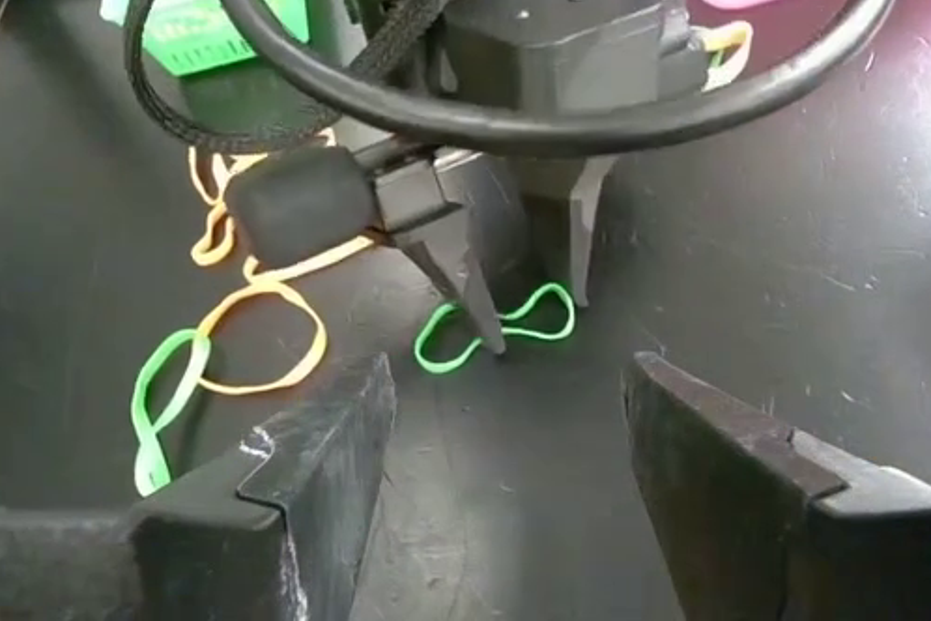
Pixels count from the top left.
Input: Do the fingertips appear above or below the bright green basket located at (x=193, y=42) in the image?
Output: below
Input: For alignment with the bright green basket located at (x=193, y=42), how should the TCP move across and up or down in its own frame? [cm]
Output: left by 16.9 and up by 6.1
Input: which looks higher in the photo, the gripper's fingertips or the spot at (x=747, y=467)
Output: the gripper's fingertips
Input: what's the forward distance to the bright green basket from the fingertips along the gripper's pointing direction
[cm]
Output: 29.1
